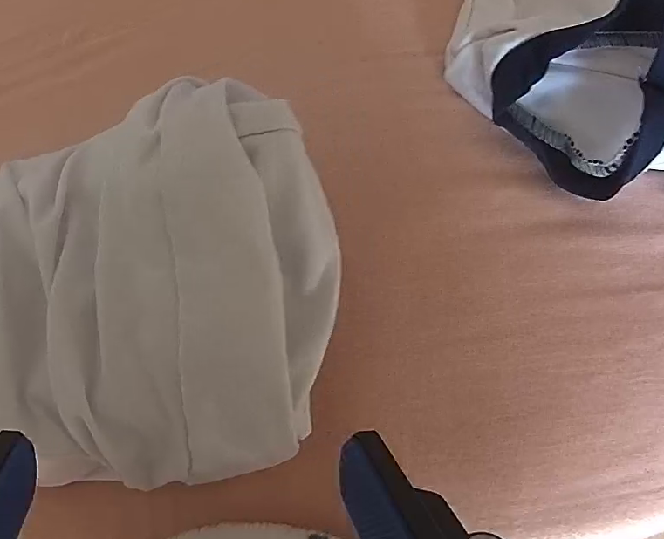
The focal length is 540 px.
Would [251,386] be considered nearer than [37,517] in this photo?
Yes

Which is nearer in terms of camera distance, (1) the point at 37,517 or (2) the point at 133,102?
(1) the point at 37,517

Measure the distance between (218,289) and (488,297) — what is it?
0.09 metres

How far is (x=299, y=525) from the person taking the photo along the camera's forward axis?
0.15 metres

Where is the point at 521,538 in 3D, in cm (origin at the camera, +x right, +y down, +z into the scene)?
(6.3, 8.0, 14.5)

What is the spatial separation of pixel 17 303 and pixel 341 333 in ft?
0.33

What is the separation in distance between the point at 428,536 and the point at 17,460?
7.7cm

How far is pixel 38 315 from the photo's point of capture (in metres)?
0.13

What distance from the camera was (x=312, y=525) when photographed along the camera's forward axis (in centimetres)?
15.4

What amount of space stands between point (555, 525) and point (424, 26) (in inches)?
7.62

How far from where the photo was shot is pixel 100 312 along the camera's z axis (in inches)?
4.93

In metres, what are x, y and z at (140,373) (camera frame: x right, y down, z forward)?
(-0.047, 0.026, 0.125)

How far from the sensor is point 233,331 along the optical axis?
12.6 centimetres

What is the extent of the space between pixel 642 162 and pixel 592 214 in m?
0.03

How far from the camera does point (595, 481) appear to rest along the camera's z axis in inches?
5.82

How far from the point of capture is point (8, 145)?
223mm

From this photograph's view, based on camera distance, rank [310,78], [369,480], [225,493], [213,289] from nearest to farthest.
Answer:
[369,480]
[213,289]
[225,493]
[310,78]

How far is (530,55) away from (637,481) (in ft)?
0.47

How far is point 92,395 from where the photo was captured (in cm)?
12.4

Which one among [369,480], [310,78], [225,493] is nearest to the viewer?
[369,480]

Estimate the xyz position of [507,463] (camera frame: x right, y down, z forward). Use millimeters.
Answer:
(57, 58, 153)

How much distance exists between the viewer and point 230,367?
12.6cm

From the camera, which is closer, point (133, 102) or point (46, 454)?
point (46, 454)
